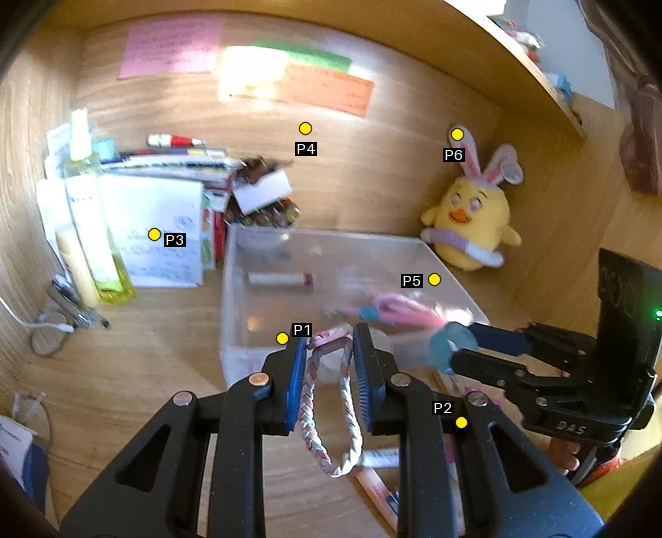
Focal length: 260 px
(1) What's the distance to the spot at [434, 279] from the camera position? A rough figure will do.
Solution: Looks like 31 cm.
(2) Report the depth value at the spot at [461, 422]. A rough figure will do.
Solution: Roughly 6 cm.
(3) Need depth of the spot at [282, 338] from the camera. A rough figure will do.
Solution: 25 cm, roughly.
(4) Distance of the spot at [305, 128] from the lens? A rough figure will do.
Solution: The camera is 34 cm from the spot at [305, 128].
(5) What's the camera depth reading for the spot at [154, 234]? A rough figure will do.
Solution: Looks like 22 cm.
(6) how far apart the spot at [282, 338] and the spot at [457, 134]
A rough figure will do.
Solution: About 45 cm.
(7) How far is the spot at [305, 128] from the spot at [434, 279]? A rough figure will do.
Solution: Roughly 28 cm.
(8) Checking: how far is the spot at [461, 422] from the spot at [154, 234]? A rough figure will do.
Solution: Straight line: 28 cm.
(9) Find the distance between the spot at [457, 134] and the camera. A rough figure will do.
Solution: Roughly 39 cm.
